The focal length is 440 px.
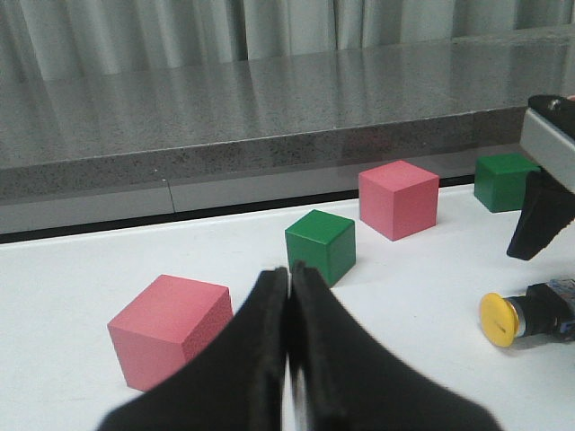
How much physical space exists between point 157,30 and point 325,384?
3.757 ft

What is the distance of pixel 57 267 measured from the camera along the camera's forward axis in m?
0.488

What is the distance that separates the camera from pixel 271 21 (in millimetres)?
1089

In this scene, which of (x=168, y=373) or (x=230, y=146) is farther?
(x=230, y=146)

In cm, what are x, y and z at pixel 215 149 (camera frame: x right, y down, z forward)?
(-8.6, -5.4, 51.5)

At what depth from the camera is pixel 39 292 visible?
44.8cm

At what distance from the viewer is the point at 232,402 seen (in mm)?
61

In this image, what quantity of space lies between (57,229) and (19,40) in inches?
28.73

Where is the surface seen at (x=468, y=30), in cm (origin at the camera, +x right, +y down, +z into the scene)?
(47.5, -43.7, 117.1)

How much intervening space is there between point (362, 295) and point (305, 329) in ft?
1.043

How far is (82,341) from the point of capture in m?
0.378

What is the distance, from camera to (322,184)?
0.558m

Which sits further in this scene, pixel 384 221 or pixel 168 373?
pixel 384 221

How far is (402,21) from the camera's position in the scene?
45.24 inches

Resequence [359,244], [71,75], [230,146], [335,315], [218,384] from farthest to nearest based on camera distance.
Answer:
[71,75] > [230,146] > [359,244] > [335,315] > [218,384]

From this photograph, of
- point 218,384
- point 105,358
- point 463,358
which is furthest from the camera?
point 105,358

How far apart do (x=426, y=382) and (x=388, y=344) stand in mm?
296

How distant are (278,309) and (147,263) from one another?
409 millimetres

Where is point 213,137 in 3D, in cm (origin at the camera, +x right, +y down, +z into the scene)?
(-9.0, -7.0, 53.2)

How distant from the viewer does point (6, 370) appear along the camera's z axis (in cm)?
35.6

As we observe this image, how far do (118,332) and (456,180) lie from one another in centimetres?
44.3

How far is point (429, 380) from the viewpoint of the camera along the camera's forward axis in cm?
6.8

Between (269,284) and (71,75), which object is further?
(71,75)
